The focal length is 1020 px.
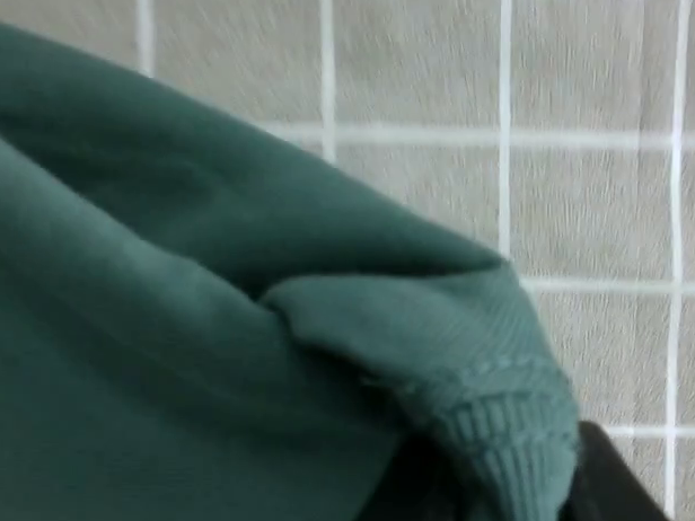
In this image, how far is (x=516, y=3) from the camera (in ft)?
0.805

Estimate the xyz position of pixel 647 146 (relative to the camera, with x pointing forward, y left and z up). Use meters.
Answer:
(0.250, -0.075, 0.029)

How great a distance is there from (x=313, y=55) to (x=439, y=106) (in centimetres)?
3.3

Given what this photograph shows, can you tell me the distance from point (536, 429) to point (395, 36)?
6.86 inches

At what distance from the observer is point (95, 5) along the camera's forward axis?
0.827 ft

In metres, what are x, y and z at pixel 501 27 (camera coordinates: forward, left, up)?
(0.247, -0.038, 0.057)

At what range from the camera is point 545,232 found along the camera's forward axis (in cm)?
25.5

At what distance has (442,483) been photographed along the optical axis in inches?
3.81

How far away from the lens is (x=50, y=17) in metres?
0.253

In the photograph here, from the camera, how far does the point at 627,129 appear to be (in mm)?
249

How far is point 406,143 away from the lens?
25.4cm

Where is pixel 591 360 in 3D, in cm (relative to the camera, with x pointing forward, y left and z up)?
(25.9, -6.3, -2.6)

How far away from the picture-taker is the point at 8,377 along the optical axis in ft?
0.487

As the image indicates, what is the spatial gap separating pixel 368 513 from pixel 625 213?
177 mm

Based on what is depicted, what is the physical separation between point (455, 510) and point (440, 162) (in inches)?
6.51

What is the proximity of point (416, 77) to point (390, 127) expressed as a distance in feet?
0.046

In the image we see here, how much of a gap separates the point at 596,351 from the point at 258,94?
10.7 cm

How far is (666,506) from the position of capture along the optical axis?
26.4cm
